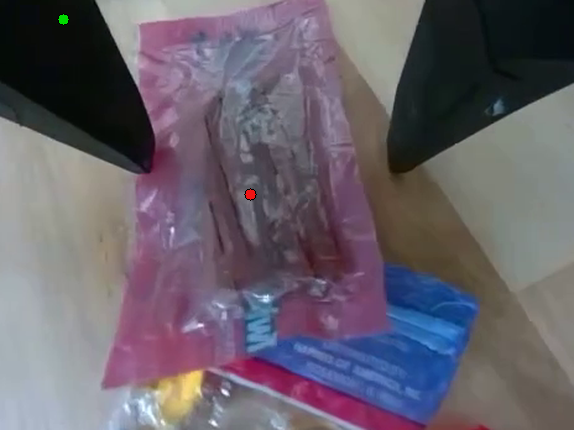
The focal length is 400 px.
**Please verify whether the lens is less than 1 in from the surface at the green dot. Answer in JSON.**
{"result": false}

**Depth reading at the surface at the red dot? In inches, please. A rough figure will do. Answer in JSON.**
{"result_in": 4}

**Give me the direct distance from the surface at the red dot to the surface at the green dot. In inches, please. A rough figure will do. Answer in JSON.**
{"result_in": 2}

